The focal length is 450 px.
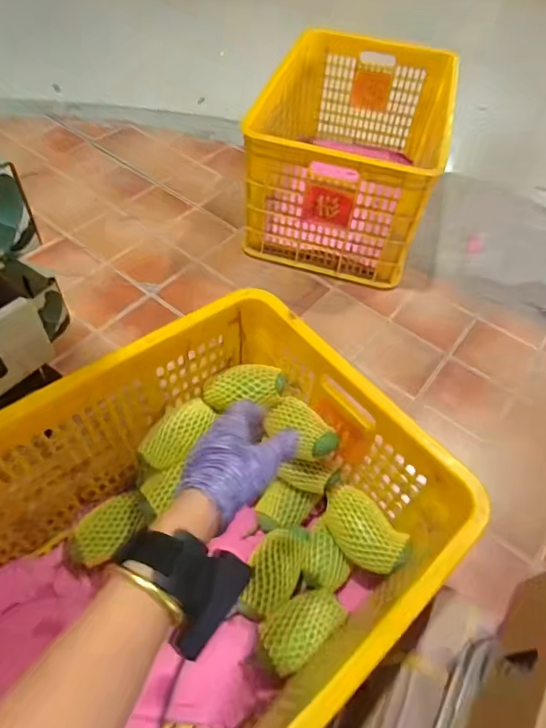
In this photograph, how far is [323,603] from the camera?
24.02 inches

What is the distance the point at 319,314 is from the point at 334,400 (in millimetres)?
438

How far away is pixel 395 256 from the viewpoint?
1037mm

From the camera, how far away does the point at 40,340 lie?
59.1 cm

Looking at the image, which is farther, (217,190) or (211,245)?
(217,190)

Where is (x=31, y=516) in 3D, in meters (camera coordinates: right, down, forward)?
(-0.335, 0.212, 0.623)

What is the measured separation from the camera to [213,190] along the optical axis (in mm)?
1278

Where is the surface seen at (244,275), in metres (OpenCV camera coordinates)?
(-0.070, -0.222, 1.122)

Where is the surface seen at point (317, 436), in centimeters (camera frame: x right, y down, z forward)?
(6.2, 10.1, 62.4)

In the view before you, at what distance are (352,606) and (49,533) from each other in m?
0.47

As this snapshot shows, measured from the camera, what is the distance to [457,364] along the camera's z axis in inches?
38.31

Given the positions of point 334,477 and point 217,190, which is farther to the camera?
point 217,190

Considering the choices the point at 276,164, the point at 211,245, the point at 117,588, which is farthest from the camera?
the point at 211,245

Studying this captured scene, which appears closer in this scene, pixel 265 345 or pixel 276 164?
pixel 265 345

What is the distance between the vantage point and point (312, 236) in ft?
3.46

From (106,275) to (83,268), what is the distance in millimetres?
50

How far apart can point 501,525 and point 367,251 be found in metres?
0.63

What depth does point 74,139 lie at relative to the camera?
140.7 cm

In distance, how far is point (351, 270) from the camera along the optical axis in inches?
42.97

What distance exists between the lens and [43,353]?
610 mm

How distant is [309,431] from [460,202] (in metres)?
1.05

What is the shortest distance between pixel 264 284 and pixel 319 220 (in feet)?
0.66

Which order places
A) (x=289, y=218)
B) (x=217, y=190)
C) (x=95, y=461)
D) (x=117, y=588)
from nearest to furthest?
(x=117, y=588)
(x=95, y=461)
(x=289, y=218)
(x=217, y=190)
